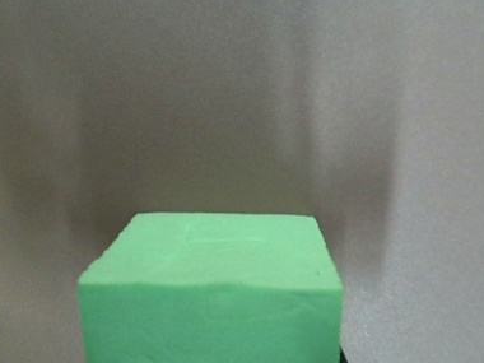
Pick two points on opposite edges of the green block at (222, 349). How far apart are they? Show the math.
Actual span ≈ 5.6 cm
Edges: (85, 349), (338, 349)
Span in the image = 338 − 85 = 253 px
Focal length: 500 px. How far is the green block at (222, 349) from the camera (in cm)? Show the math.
Distance from the camera = focal length × actual span ÷ span in the image = 500 × 5.6 ÷ 253 = 11.1 cm
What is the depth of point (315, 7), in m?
0.153
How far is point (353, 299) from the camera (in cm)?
17.3
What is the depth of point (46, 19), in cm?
15.5
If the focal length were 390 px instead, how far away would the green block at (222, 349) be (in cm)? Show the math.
Distance from the camera = focal length × actual span ÷ span in the image = 390 × 5.6 ÷ 253 = 8.6 cm
